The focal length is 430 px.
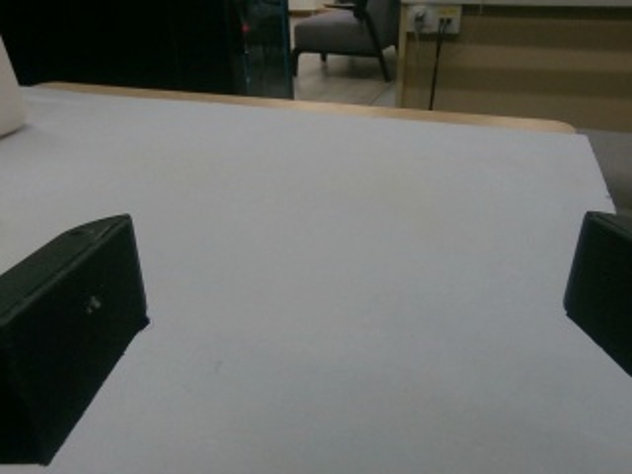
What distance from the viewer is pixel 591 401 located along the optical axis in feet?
0.505

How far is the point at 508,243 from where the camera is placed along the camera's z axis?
0.802 ft

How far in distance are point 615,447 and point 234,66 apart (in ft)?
5.260

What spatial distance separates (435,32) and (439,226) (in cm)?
139.5

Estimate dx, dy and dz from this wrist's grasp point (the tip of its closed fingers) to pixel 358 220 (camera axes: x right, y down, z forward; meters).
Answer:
(0.017, -0.017, 0.165)

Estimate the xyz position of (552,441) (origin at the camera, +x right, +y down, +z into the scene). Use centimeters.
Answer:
(8.0, 6.9, 14.3)

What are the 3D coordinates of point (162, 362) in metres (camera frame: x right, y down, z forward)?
(-0.066, 0.054, 0.185)

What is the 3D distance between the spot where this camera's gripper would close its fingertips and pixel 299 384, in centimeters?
8.1

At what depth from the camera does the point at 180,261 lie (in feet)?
0.813

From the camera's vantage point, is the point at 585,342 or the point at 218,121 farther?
the point at 218,121

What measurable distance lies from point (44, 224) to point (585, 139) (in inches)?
17.25

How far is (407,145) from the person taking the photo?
38.1 centimetres

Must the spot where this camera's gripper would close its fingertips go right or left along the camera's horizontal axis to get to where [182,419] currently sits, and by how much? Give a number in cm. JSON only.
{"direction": "left", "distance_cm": 6.1}

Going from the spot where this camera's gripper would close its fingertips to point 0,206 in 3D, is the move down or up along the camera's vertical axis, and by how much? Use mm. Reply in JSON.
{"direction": "up", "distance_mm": 29}

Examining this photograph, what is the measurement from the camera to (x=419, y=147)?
37.6 cm

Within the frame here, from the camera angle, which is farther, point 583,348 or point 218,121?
point 218,121

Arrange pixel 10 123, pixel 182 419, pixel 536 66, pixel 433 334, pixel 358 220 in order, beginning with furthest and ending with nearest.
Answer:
1. pixel 536 66
2. pixel 10 123
3. pixel 358 220
4. pixel 433 334
5. pixel 182 419

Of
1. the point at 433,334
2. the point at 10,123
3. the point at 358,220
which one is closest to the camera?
the point at 433,334

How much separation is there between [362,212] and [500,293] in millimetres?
108

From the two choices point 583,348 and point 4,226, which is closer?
point 583,348

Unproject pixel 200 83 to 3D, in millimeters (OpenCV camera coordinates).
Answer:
(-406, -539, 1515)

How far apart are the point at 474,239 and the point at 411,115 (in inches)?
11.24

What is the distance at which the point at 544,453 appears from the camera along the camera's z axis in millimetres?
139

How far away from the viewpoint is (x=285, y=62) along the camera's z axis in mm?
2101

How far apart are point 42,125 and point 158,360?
40.4 cm

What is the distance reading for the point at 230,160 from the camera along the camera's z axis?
14.60 inches

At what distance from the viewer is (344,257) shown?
0.243 m
